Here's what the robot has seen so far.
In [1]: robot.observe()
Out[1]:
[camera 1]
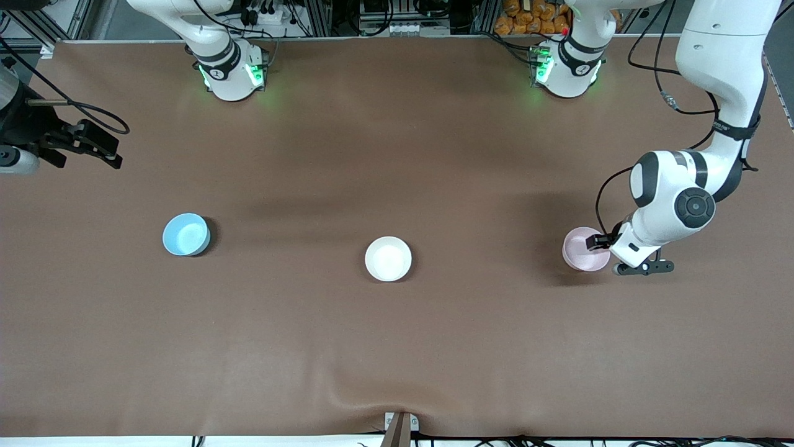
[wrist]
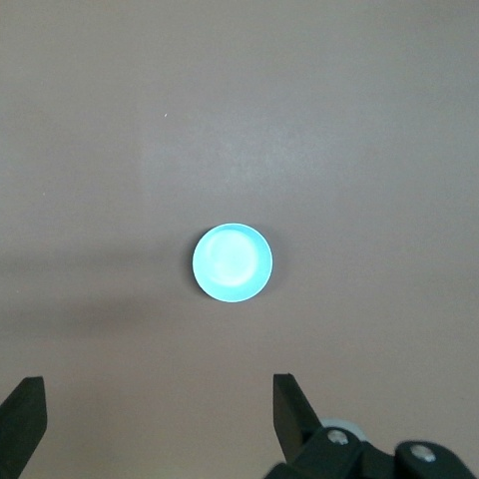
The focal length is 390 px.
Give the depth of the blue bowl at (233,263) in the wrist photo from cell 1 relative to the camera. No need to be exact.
61 centimetres
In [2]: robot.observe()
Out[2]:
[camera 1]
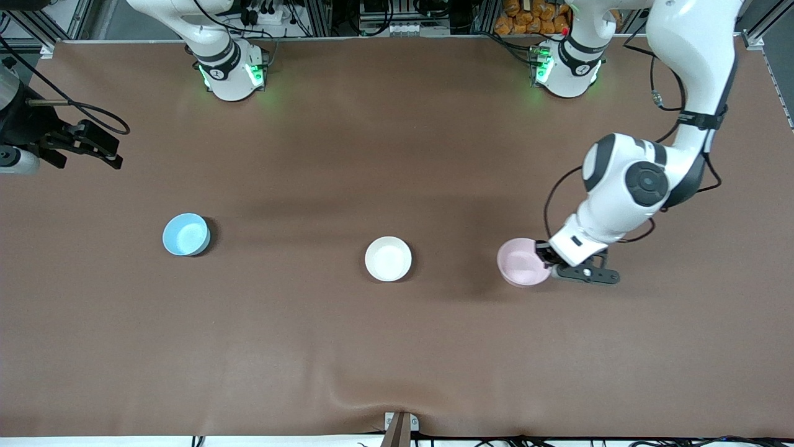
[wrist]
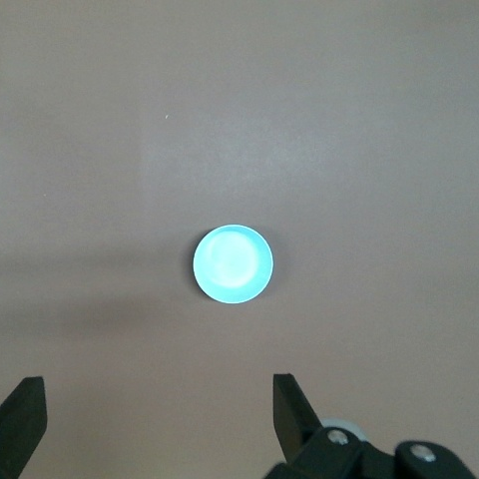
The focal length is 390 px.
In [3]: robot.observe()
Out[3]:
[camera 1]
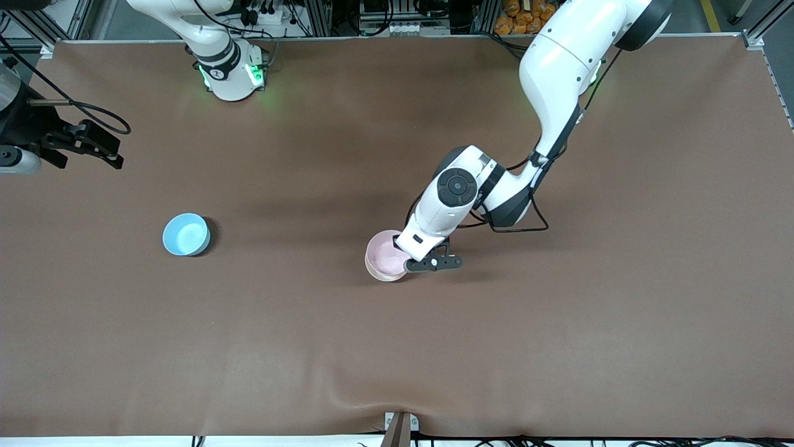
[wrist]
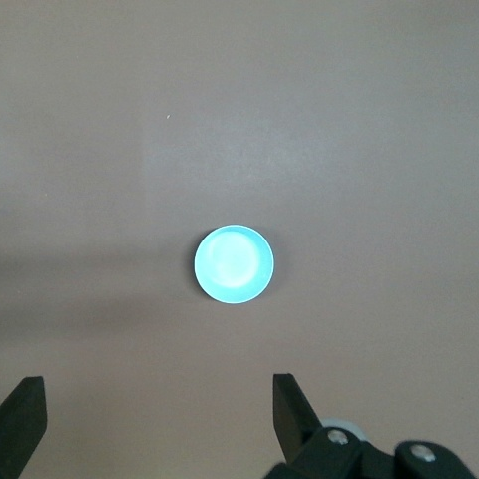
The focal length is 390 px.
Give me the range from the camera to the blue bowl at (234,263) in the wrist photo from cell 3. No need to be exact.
61 centimetres
